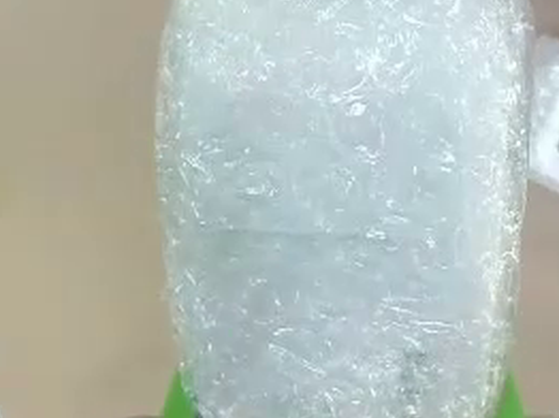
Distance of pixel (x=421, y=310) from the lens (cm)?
10.9 centimetres.

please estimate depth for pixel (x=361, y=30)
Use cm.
9.4 centimetres.

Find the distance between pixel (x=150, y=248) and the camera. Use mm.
449 millimetres.

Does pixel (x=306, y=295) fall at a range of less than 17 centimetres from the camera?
Yep.

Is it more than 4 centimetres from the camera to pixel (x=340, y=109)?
Yep.

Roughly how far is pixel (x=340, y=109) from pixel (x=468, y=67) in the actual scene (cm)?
1.7 centimetres.

